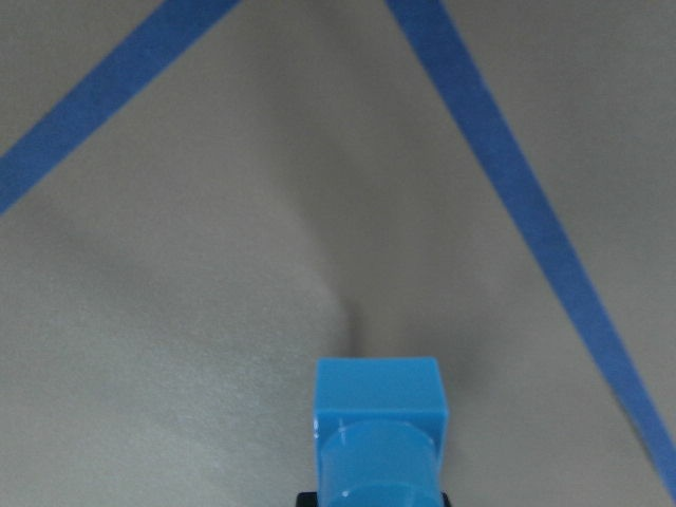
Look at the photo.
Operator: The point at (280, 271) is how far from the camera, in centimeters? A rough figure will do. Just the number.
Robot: 15
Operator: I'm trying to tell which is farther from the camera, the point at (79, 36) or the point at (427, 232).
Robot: point at (427, 232)
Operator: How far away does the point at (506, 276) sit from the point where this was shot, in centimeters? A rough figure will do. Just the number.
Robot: 15
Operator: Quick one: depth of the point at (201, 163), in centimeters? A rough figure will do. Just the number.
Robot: 13
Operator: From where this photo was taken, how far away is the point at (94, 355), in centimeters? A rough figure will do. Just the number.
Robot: 16
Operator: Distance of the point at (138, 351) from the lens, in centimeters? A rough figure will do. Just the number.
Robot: 16
